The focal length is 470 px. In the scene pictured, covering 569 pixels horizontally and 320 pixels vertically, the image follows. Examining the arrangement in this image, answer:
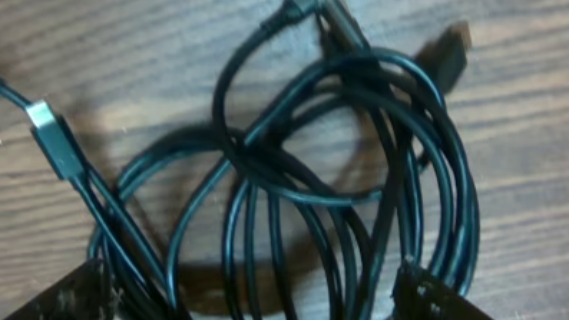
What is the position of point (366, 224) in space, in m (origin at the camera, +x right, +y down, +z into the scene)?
(0.035, 0.027, 0.205)

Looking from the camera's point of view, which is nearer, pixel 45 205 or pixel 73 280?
pixel 73 280

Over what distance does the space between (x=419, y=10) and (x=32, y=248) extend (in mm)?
196

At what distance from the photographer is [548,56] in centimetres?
19.9

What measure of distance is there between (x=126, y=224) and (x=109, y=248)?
0.044ft

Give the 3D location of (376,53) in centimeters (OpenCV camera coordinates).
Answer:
(3.4, -4.0, 17.5)

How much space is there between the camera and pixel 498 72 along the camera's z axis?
0.199 metres

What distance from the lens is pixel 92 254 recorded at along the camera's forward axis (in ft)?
0.650

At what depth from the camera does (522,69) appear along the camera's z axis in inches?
7.84

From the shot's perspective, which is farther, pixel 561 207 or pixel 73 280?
pixel 561 207

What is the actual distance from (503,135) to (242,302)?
133 mm

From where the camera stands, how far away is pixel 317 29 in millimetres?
194

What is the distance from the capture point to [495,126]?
7.95 inches

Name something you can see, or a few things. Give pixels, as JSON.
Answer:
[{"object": "cables", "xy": [334, 185]}]

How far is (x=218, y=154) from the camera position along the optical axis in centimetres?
19.9

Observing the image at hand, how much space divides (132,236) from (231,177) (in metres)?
0.048

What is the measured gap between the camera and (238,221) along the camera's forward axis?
20.4 cm
